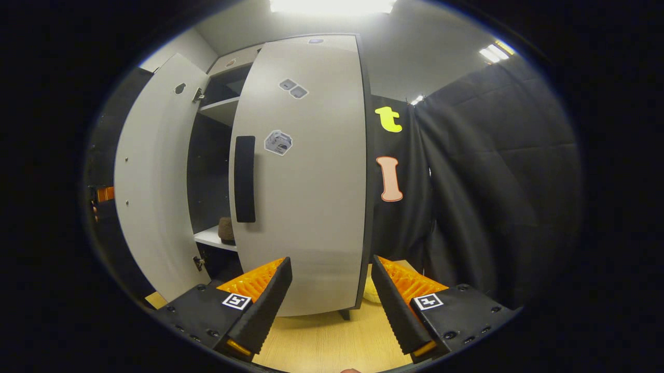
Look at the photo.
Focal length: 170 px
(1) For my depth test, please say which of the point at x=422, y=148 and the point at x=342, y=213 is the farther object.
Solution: the point at x=422, y=148
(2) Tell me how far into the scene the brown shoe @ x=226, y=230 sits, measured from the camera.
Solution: approximately 371 millimeters
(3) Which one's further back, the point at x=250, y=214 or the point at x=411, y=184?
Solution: the point at x=411, y=184
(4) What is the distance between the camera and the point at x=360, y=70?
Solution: approximately 314 millimeters
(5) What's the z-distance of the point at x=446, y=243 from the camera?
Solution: approximately 812 millimeters
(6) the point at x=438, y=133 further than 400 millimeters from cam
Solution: yes
